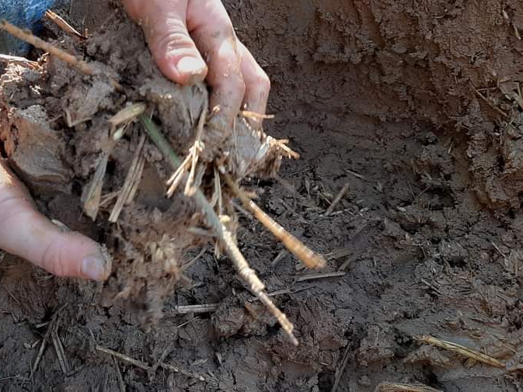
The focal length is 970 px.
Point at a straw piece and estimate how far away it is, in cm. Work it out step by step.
Pixel: (221, 234)
Opposite edges: (142, 116), (297, 344)
Apparent size = √((297 − 142)² + (344 − 116)²) = 276 px
Actual size ≈ 12.3 cm
Distance from the camera = focal length × actual size ÷ apparent size = 970 × 12.3 ÷ 276 = 43.2 cm
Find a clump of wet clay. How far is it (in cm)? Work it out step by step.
Pixel: (132, 159)
Opposite edges: (1, 26), (296, 340)
Apparent size = √((296 − 1)² + (340 − 26)²) = 431 px
Actual size ≈ 20.3 cm
Distance from the camera = focal length × actual size ÷ apparent size = 970 × 20.3 ÷ 431 = 45.7 cm
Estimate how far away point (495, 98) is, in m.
0.65
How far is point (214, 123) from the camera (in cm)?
45.5
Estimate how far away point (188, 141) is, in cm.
45.0
